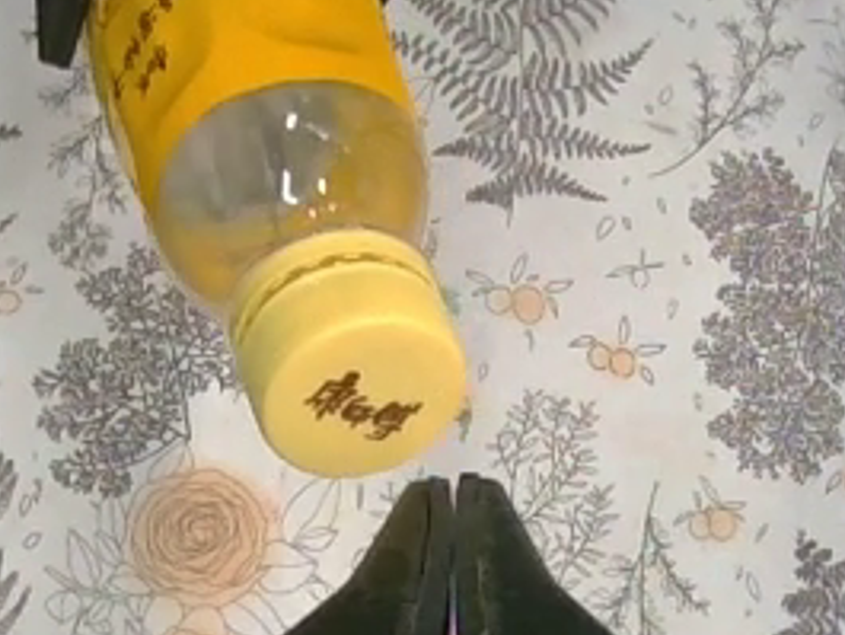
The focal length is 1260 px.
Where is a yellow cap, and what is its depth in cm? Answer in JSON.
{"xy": [342, 330], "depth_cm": 16.1}
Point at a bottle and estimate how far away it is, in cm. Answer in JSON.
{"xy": [256, 100], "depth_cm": 18.4}
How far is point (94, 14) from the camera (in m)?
0.236
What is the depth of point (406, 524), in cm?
12.8
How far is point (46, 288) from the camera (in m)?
0.376
